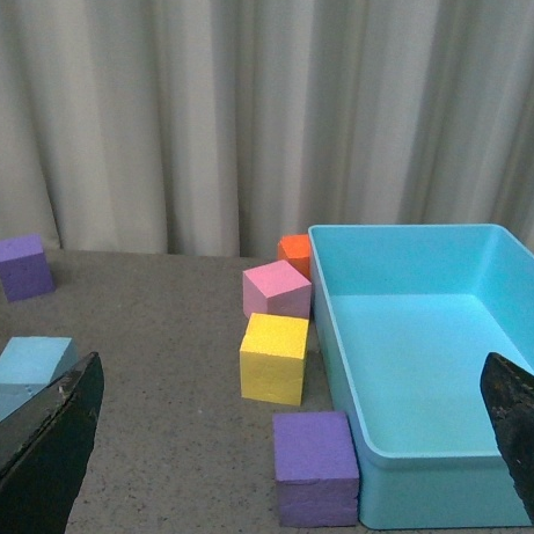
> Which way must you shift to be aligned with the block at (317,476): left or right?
right
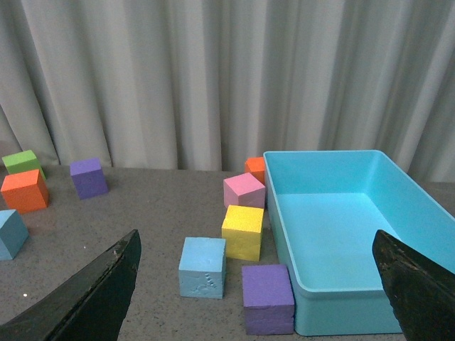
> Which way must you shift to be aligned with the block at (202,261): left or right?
left
